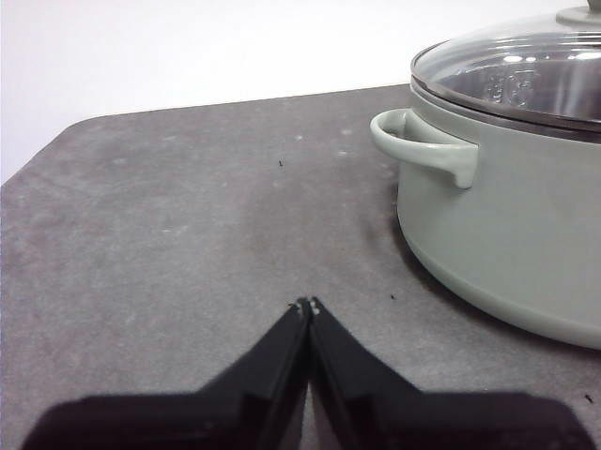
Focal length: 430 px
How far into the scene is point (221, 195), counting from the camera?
459mm

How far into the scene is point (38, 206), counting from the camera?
474mm

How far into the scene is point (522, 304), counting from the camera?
236mm

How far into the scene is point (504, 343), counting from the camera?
263mm

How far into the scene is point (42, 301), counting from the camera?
333mm

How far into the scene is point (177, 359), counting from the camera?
274mm

